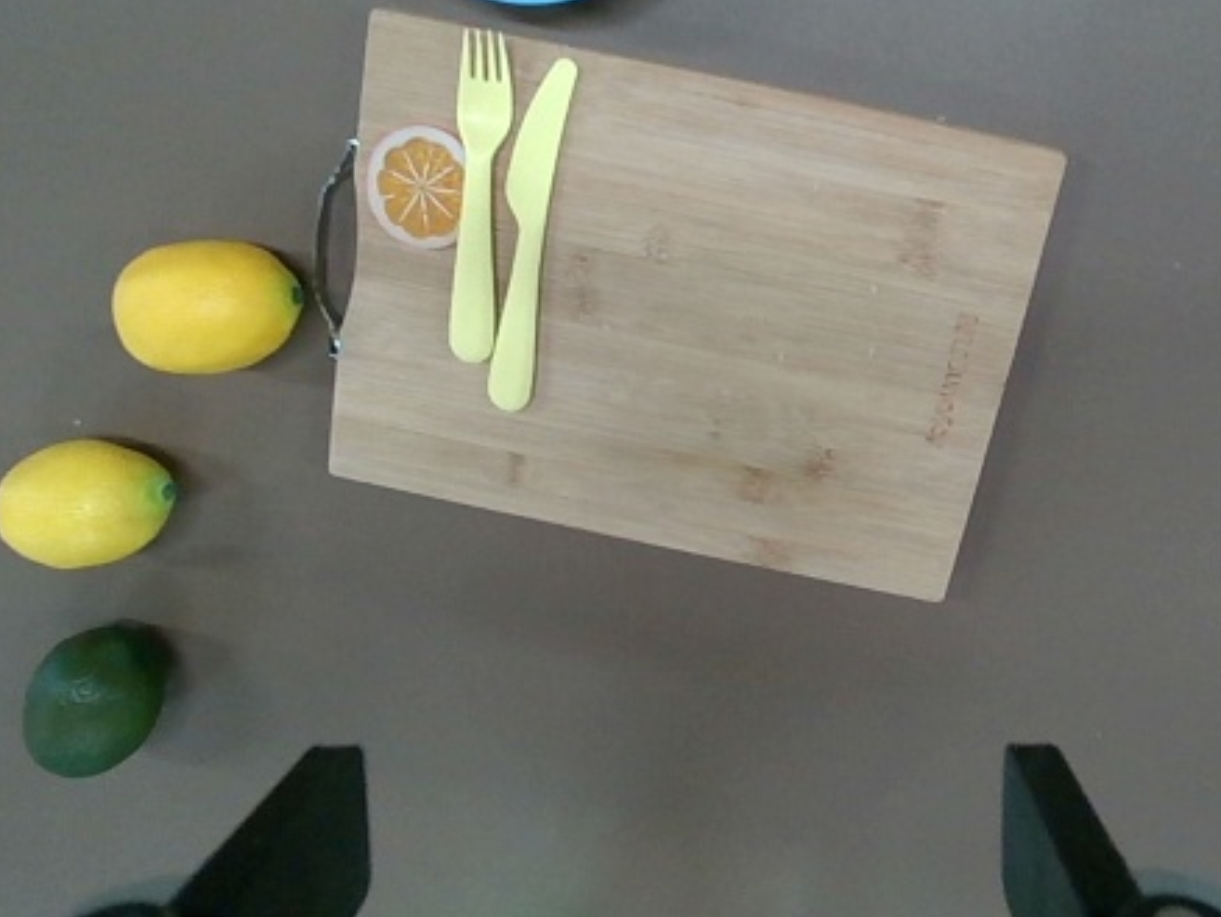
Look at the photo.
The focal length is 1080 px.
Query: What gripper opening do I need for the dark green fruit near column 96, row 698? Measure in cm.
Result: About 6.6 centimetres across.
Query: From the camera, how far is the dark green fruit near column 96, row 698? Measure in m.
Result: The camera is 0.556 metres from the dark green fruit near column 96, row 698.
